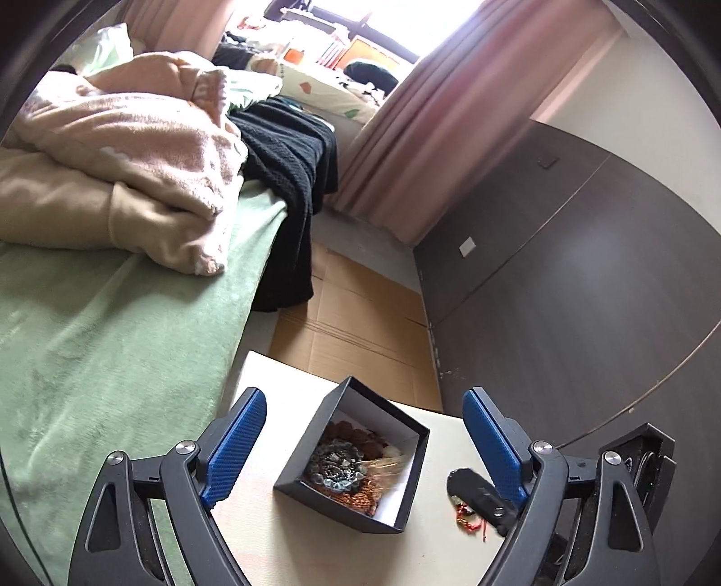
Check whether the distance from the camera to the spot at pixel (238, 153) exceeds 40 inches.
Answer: no
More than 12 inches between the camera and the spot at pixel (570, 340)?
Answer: yes
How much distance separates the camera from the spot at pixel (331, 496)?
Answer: 7.7 inches
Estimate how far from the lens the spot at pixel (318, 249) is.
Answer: 48.6 inches
